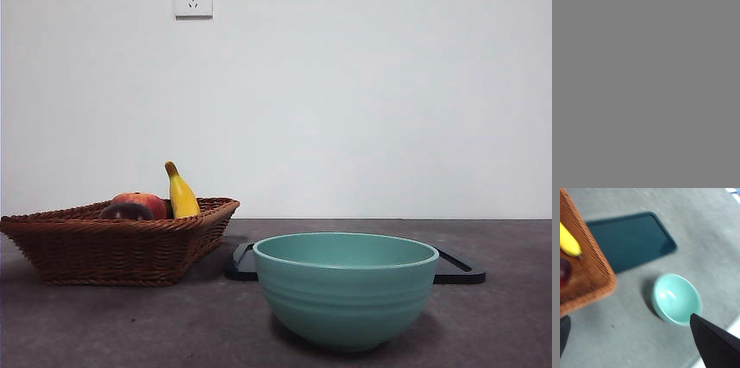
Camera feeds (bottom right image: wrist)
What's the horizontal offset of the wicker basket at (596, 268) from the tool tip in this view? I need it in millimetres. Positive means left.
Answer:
75
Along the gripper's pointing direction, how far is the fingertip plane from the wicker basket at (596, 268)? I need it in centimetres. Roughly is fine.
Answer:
24
